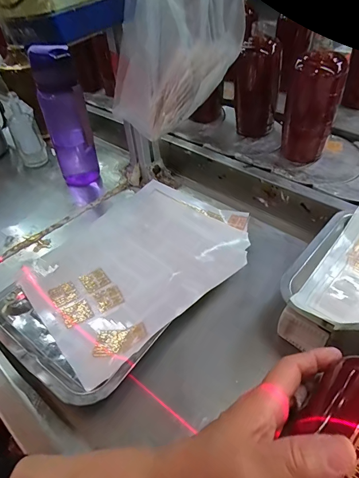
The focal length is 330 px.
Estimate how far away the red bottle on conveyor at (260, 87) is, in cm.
62.5
